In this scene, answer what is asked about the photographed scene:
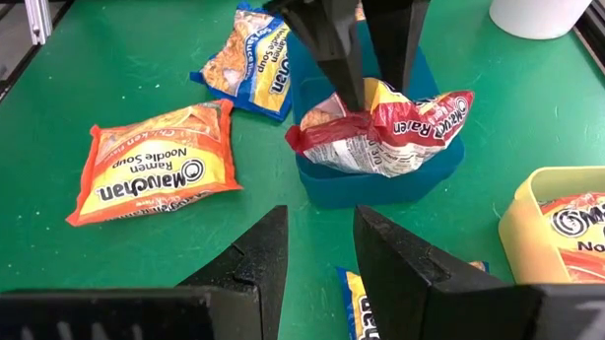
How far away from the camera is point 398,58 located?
0.644ft

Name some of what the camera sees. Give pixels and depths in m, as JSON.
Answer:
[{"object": "blue bin", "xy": [378, 184], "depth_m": 0.258}, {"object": "red Maruchan noodle packet", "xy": [398, 131], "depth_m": 0.192}]

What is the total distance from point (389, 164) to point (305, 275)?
0.119 m

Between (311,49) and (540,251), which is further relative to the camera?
(540,251)

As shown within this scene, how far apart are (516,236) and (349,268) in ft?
0.422

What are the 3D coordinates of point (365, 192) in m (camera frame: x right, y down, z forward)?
(0.052, 0.019, 0.269)

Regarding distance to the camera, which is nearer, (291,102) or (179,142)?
(179,142)

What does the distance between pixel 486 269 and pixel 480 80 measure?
0.225m

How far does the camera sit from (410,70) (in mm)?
198

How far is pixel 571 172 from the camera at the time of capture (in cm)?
23.9

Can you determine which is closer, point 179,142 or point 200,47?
point 179,142

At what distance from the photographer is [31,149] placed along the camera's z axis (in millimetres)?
350

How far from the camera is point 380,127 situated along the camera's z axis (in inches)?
7.32

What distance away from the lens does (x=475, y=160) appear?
0.314 metres

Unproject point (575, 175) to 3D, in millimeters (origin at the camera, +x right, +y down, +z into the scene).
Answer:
(204, 4, 241)

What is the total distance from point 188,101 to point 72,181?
0.148 m

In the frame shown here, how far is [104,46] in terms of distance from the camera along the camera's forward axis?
443 mm

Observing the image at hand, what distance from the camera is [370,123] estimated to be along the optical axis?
0.192 m
